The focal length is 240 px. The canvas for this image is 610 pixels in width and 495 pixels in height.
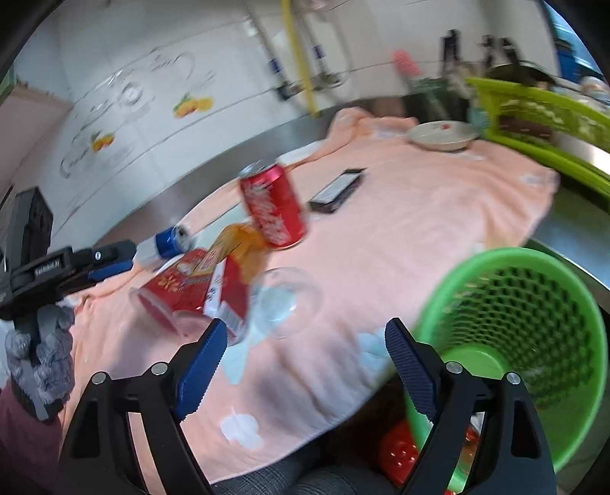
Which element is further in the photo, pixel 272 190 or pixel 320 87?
pixel 320 87

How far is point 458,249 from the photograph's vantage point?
0.22 m

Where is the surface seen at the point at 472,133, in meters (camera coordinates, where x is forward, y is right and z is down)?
(0.377, 0.384, -0.288)

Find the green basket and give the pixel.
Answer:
(534, 316)

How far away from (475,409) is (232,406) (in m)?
0.19

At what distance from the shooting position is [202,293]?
201mm

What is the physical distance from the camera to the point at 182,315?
0.642 ft

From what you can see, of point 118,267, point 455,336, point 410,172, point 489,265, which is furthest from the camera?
point 410,172

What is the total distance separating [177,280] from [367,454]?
42.9 cm

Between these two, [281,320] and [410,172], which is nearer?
[281,320]

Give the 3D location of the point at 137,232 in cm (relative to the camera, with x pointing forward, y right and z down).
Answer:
(47.3, -41.6, -6.6)

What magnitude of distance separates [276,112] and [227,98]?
14.3cm

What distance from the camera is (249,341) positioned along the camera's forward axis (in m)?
0.22

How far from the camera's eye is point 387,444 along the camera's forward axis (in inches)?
11.70

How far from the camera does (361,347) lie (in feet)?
0.60

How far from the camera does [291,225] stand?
29.5cm

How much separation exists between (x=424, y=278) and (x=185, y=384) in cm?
21.7

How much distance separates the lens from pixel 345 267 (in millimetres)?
257
